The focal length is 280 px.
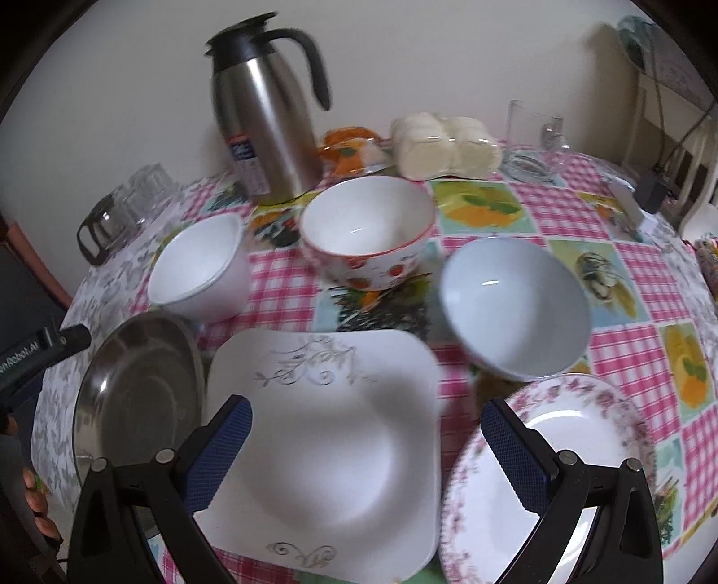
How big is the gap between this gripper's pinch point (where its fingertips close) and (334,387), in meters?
0.070

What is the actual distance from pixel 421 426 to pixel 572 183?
1.473 feet

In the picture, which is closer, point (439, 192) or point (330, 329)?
point (330, 329)

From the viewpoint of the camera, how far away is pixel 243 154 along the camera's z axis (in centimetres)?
28.3

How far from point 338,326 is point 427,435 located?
0.385 ft

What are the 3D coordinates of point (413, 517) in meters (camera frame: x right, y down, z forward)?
(0.029, 0.114, 0.126)

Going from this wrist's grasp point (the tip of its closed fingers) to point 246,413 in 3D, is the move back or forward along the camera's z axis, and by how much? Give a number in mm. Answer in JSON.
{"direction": "back", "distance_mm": 33}

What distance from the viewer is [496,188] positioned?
0.309 meters

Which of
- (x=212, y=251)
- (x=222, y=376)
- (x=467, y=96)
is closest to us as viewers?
(x=222, y=376)

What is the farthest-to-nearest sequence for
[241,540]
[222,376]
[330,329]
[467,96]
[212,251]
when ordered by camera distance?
[467,96]
[212,251]
[330,329]
[222,376]
[241,540]

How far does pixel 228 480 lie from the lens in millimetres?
157

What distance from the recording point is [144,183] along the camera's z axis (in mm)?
373

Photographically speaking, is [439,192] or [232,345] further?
[439,192]

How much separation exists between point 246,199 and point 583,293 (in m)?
0.445

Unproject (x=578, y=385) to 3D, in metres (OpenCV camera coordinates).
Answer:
(0.152, 0.048, 0.148)

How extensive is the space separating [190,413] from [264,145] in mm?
309

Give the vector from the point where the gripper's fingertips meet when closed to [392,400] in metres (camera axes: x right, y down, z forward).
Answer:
(0.018, 0.018, 0.046)

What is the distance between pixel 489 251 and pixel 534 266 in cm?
4.1

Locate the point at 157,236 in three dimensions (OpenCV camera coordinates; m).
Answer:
(-0.374, -0.145, 0.382)

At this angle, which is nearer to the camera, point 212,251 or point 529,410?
point 529,410

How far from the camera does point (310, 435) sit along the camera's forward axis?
17.7 cm

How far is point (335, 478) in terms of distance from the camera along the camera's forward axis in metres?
0.159

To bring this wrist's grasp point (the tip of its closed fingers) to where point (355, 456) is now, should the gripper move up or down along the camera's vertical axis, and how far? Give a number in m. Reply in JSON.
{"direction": "down", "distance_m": 0.055}

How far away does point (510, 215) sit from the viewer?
0.275 meters

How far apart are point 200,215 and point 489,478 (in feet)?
1.661

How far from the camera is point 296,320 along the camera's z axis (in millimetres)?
238

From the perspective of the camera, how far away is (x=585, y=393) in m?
0.147
